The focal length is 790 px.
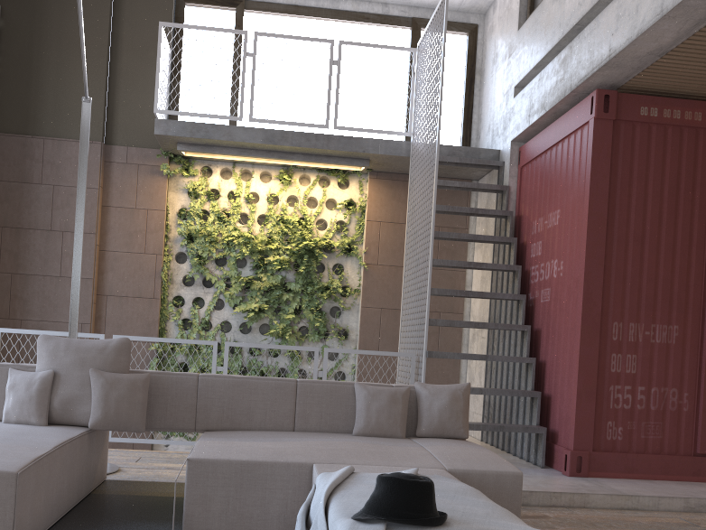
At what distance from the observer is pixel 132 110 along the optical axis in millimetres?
9198

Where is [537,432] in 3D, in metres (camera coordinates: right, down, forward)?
(1.56, 1.41, 6.58)

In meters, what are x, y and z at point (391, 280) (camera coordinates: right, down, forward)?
(0.45, 0.18, 9.28)

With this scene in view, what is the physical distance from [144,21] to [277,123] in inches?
86.3

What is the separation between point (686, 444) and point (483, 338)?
9.11ft

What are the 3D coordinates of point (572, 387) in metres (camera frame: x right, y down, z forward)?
(1.78, 0.99, 6.34)

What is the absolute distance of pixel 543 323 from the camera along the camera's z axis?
722 centimetres

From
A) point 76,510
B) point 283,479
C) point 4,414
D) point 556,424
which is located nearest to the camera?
point 283,479

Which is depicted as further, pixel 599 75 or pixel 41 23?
pixel 41 23

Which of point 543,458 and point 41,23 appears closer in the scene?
point 543,458

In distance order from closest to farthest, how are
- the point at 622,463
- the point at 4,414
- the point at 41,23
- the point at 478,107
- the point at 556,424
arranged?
the point at 4,414 → the point at 622,463 → the point at 556,424 → the point at 41,23 → the point at 478,107

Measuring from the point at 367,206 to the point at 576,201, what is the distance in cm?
312

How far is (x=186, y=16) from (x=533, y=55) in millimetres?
4090

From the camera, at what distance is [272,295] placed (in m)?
9.26

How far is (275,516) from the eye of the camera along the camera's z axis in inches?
148

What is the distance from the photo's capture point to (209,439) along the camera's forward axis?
4416 mm

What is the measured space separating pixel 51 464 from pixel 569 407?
422 cm

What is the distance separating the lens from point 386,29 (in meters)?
9.78

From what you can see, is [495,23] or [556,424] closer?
[556,424]

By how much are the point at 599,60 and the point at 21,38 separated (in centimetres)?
625

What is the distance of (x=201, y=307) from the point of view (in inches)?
369

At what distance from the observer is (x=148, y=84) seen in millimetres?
9250

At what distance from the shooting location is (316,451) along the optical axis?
4098 millimetres
